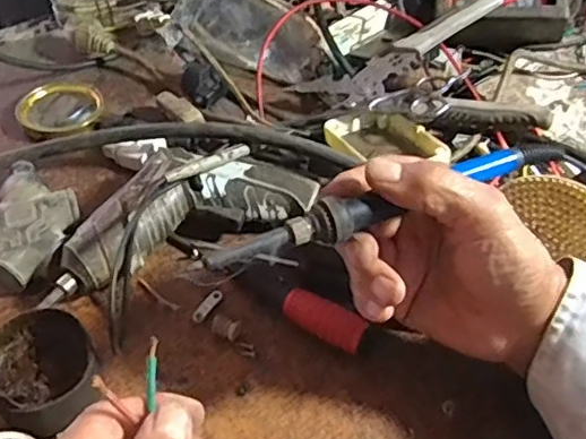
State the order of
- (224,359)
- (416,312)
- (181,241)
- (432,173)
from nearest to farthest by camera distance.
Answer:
(432,173) < (416,312) < (224,359) < (181,241)

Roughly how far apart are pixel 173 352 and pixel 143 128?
6.56 inches

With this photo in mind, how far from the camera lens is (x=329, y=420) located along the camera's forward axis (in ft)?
1.186

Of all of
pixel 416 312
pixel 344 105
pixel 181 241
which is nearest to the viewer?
pixel 416 312

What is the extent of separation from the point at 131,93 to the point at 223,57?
92mm

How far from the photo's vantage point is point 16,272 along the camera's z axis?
1.288 ft

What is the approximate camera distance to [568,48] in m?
0.570

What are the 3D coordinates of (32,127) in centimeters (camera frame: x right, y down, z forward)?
(-20.7, -7.3, 50.4)

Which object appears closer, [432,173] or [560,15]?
[432,173]

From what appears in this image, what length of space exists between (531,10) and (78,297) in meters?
0.424

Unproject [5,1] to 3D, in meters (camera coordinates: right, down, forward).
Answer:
(-0.481, -0.364, 1.058)

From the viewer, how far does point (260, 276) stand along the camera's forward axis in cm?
41.6

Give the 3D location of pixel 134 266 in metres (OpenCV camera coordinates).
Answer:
(-0.100, 0.030, 0.401)

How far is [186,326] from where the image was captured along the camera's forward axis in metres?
0.400

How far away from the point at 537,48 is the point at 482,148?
13.0 centimetres

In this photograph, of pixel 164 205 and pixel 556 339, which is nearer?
pixel 556 339

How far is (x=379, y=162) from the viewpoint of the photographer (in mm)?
304

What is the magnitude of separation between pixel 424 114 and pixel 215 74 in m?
0.177

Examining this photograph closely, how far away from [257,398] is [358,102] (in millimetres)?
245

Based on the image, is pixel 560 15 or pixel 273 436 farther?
pixel 560 15

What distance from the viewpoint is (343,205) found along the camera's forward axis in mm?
301

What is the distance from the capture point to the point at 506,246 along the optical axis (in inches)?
11.80

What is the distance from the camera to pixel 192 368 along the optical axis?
1.248 ft
